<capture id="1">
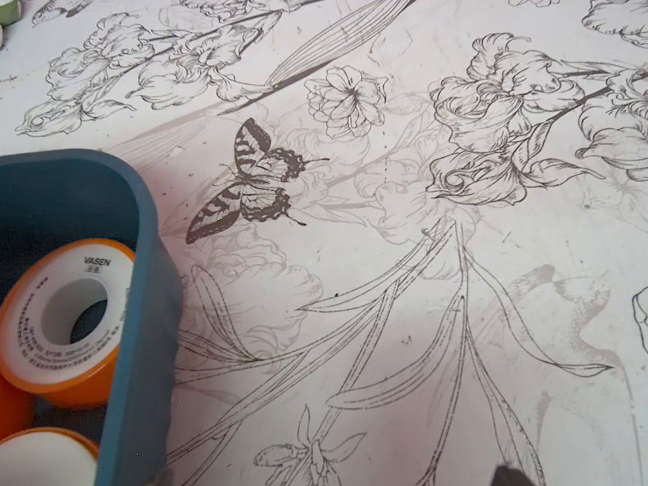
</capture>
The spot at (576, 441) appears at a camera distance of 17.5cm.
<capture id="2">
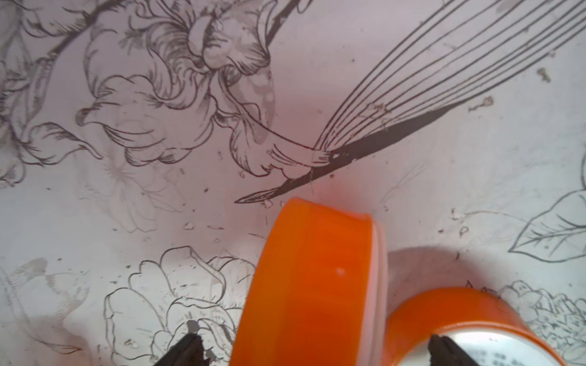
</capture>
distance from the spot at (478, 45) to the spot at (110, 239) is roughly 17.7cm
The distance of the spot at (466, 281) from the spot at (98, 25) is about 18.5cm.
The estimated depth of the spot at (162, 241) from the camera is 13.8cm.
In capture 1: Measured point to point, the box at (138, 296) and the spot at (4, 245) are 12.9cm apart.
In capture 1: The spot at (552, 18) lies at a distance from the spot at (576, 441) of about 26.7cm.
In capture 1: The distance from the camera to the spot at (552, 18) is 30.9cm.
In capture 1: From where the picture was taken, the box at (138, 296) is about 15.8cm away.
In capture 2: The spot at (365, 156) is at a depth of 11.3cm.
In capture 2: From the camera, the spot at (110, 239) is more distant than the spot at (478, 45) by 4.5cm.
